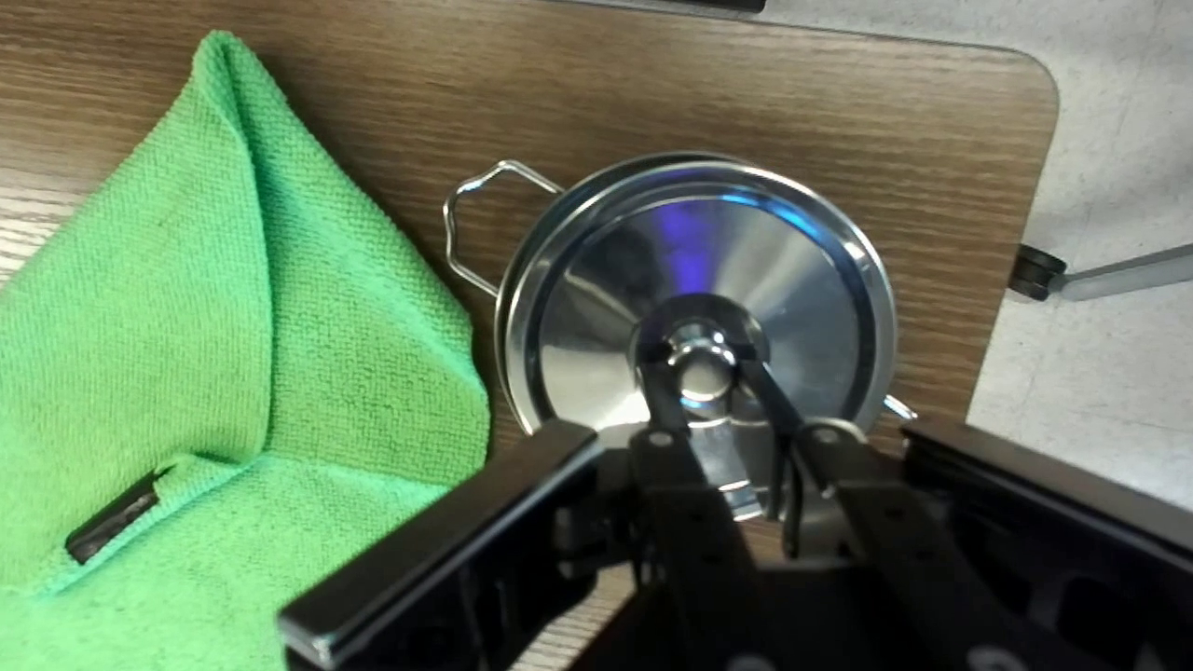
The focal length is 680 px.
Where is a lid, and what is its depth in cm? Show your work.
Position in the image: (710, 229)
Opposite edges: (506, 318), (890, 289)
Size in the image = √((890 - 506)² + (318 - 289)²) = 385 px
True size ≈ 10.0 cm
Depth = focal length × true size / size in the image = 680 × 10.0 / 385 = 17.7 cm
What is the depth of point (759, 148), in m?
0.211
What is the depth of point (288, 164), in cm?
21.3
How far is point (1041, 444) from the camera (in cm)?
95.6
